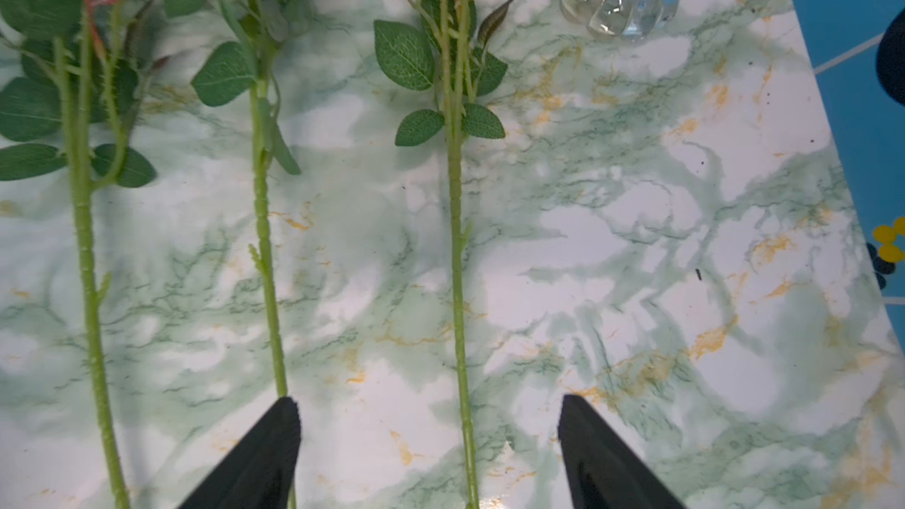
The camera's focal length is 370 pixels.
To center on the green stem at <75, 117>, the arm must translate left.
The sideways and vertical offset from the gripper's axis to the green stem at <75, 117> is 18.0 cm left and 4.1 cm up.
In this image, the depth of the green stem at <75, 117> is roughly 19.1 cm.
